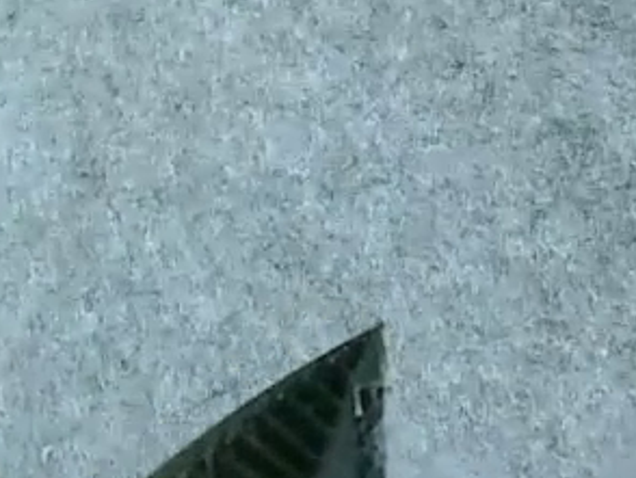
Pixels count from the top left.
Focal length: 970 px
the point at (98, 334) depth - 0.266 m
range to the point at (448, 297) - 0.218 m
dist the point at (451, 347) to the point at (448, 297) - 0.011 m
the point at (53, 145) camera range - 0.281 m
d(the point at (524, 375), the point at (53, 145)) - 0.149 m
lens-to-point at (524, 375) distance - 0.208 m
